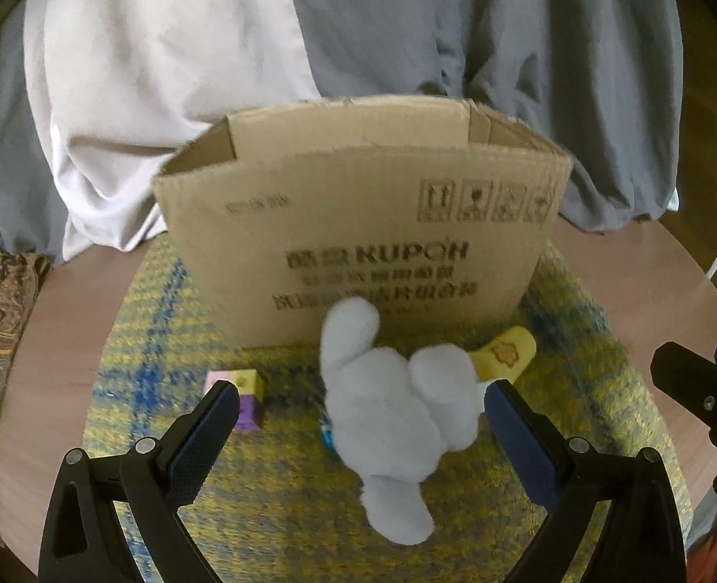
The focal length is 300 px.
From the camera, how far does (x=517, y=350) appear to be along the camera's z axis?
0.183 metres

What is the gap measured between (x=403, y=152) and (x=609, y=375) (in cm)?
24.9

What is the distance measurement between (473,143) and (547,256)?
0.156 m

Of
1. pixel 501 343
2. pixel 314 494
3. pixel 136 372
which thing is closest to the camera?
pixel 314 494

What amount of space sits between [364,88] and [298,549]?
0.519 metres

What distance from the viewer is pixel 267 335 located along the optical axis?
0.216m

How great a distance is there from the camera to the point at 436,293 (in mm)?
195

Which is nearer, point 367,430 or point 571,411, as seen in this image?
point 367,430

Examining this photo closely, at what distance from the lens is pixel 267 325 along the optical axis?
8.16 inches

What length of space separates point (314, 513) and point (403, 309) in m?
0.147

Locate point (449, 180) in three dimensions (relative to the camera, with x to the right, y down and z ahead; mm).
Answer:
(44, -54, 134)

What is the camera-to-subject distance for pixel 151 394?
200mm

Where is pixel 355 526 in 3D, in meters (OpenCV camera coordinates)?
(-0.003, 0.139, 0.139)

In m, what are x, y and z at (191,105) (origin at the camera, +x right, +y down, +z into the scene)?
(-0.235, -0.263, 0.316)

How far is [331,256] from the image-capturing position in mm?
165

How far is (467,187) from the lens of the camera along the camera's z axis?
13.7 centimetres

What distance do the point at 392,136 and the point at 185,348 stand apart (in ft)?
0.877

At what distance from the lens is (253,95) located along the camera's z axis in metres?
0.334

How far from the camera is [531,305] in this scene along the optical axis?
0.814ft

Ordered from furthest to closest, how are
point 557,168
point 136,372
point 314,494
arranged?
point 136,372 > point 314,494 > point 557,168

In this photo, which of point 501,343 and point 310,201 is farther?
point 501,343

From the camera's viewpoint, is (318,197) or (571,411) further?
(571,411)

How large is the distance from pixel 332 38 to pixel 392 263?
373mm
